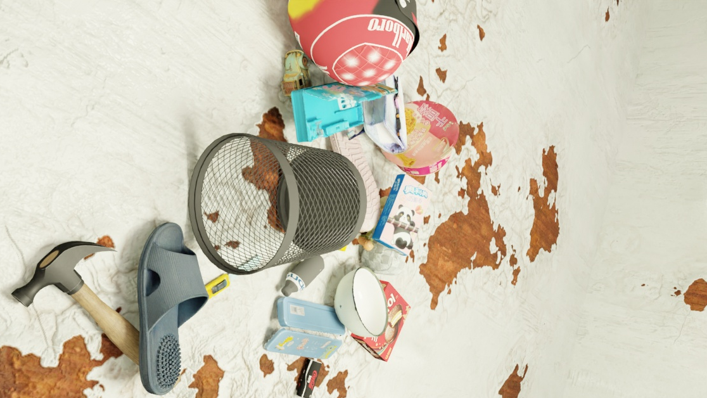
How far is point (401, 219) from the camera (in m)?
1.217
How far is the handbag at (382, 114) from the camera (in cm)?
125.7
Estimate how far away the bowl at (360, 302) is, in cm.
126.4
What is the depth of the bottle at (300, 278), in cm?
115.3
